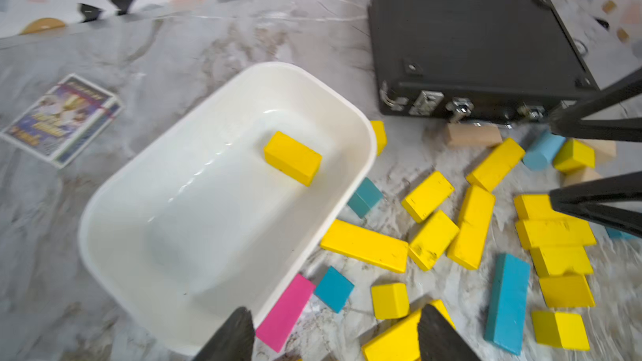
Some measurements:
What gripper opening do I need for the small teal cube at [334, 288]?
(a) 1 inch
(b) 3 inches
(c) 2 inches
(a)
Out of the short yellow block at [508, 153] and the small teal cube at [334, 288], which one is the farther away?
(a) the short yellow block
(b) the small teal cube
(a)
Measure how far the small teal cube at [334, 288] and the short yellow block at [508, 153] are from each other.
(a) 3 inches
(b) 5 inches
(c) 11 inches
(c)
